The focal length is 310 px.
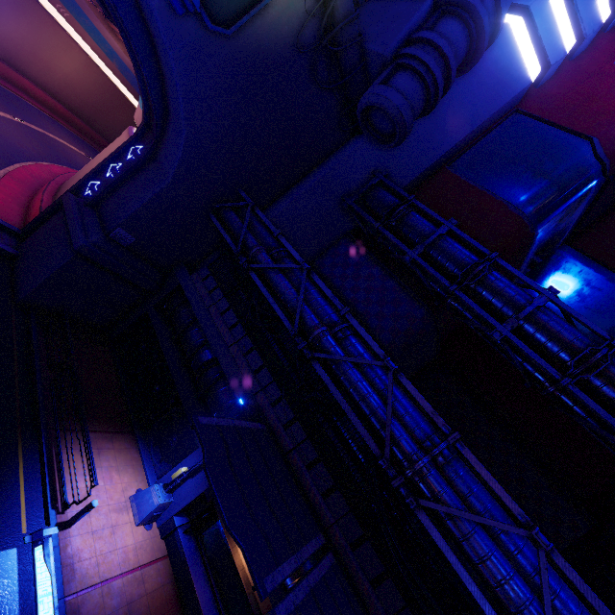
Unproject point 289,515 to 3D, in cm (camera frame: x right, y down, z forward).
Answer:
(-49, 570, 842)

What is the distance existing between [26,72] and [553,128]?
47.6 m

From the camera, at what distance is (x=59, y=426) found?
11.0 meters

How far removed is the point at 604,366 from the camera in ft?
34.6

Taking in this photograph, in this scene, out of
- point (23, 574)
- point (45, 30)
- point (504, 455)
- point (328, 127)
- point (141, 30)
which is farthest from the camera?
point (45, 30)

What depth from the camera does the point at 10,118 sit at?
2562 cm

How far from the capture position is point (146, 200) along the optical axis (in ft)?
44.9

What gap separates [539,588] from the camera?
731cm

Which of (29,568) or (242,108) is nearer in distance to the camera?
(29,568)

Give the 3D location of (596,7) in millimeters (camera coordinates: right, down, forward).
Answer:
(16096, -16739, 17141)

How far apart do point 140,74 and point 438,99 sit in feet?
44.7

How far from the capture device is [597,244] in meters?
21.0

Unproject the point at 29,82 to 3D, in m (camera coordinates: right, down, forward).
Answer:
(-29.23, -23.68, 32.31)

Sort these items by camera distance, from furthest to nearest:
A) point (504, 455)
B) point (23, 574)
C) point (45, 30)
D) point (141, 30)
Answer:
point (45, 30) > point (504, 455) > point (141, 30) > point (23, 574)

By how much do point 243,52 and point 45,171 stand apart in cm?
2190

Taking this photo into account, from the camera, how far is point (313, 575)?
7.50 m

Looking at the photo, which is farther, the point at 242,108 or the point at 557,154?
the point at 557,154

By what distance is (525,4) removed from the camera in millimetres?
16672

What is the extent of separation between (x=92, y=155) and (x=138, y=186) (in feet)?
112

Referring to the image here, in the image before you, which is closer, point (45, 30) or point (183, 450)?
point (183, 450)

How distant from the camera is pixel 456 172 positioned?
17.9 meters

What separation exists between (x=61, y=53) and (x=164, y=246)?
34.8 metres

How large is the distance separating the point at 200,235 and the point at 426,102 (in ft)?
40.8
